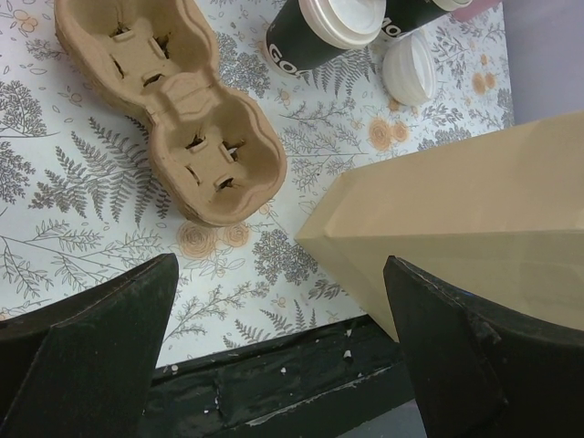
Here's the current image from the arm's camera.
In m, what are the coordinates of the white lid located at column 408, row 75 in a camera-aligned frame (x right, y down, z forward) whose origin is the gripper's fingertip point?
(0.161, -0.209, 0.311)
